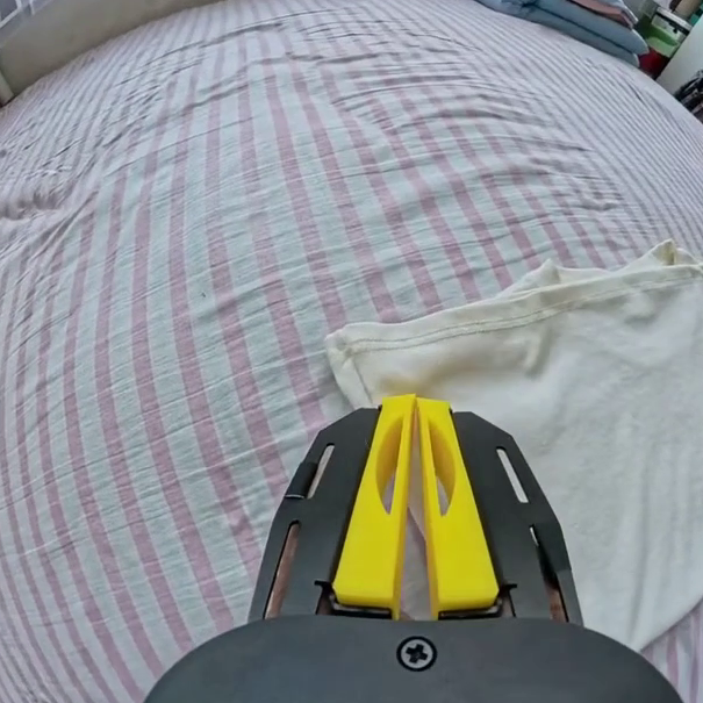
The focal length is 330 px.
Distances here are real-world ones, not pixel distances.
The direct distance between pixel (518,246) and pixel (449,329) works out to 110 mm.
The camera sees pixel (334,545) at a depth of 67 mm.
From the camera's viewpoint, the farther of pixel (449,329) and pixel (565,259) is pixel (565,259).
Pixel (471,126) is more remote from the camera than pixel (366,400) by 108 mm.
